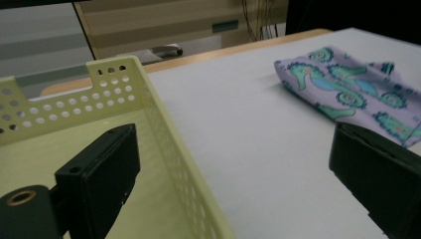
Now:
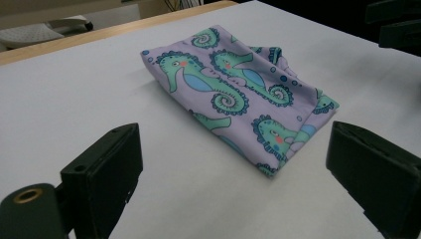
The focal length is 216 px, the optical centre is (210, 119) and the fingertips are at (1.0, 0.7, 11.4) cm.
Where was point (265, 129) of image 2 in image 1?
[385, 121]
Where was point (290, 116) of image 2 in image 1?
[406, 116]
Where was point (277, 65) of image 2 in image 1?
[390, 76]
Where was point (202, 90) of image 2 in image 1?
[327, 89]
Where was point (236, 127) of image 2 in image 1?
[360, 116]
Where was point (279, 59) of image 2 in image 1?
[392, 72]
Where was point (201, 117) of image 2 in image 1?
[326, 108]
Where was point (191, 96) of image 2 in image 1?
[318, 93]
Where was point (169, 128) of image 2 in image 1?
[297, 116]
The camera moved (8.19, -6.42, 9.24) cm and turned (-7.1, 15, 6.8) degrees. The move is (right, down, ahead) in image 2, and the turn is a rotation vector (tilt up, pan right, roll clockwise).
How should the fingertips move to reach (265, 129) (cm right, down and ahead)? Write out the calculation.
Same point in image 1: (385, 121)
Lens distortion: small
With the camera's turn undone = (385, 121) rotated by (7.1, -15, -6.8) degrees = (305, 81)
Shift in y = 81 - 129 = -48 px
Pixels from centre = 81 - 119 = -38 px
Depth = (focal length * move down - pixels from centre * move ahead) / shift = (216 * (-6.42) - (-38) * 9.24) / (-48) = (-1386.72 - (-351.12)) / (-48) = -1035.6 / (-48) = 21.6 cm
Right of the camera = (x - centre x) * depth / focal length = (265 - 210) * 21.6 / 216 = 5.5 cm
Down from the camera = (y - centre y) * depth / focal length = (129 - 119) * 21.6 / 216 = 1.0 cm
Offset = (right, down, depth) - fingertips = (5.5, 1.0, 21.6) - (1.0, 0.7, 11.4) = (4.5, 0.3, 10.2) cm
Between the fingers? no
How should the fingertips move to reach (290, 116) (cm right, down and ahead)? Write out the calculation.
Same point in image 1: (406, 116)
Lens distortion: small
With the camera's turn undone = (406, 116) rotated by (7.1, -15, -6.8) degrees = (320, 75)
Shift in y = 75 - 116 = -41 px
Pixels from centre = 75 - 119 = -44 px
Depth = (focal length * move down - pixels from centre * move ahead) / shift = (216 * (-6.42) - (-44) * 9.24) / (-41) = (-1386.72 - (-406.56)) / (-41) = -980.16 / (-41) = 23.9 cm
Right of the camera = (x - centre x) * depth / focal length = (290 - 210) * 23.9 / 216 = 8.9 cm
Down from the camera = (y - centre y) * depth / focal length = (116 - 119) * 23.9 / 216 = -0.3 cm
Offset = (right, down, depth) - fingertips = (8.9, -0.3, 23.9) - (1.0, 0.7, 11.4) = (7.9, -1.0, 12.5) cm
Between the fingers? no
